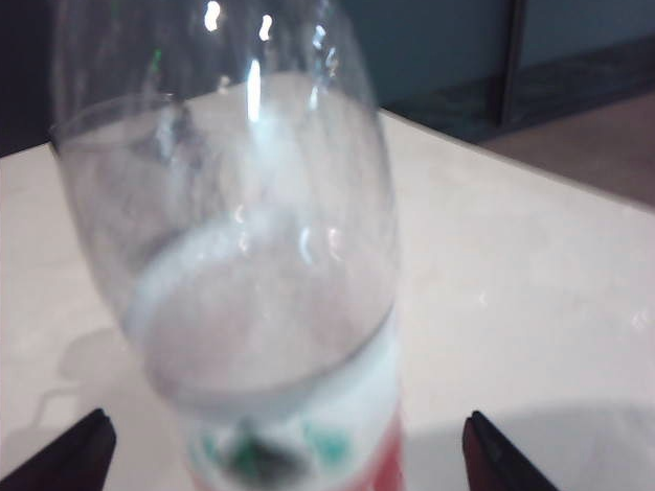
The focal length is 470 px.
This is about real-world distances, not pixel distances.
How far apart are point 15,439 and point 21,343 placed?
7.2 cm

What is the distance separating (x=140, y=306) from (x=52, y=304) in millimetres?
63

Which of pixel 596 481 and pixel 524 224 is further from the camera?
pixel 524 224

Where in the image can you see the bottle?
[256,265]

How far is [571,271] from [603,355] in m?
0.065

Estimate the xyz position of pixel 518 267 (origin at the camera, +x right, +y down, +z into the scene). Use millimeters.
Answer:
(121, 14, 300)

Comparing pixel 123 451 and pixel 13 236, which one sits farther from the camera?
pixel 13 236

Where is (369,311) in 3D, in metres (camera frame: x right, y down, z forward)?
(0.025, 0.040, 0.284)

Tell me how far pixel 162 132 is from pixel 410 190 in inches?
7.65

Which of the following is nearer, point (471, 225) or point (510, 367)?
point (510, 367)

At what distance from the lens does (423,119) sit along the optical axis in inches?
67.44

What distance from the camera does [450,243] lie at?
0.327m

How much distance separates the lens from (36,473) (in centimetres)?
7.6

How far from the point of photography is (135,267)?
0.319 m

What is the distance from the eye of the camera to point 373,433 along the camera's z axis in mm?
223

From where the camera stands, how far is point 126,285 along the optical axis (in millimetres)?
328

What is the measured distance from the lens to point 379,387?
0.242m

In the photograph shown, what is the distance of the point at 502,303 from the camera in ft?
0.913
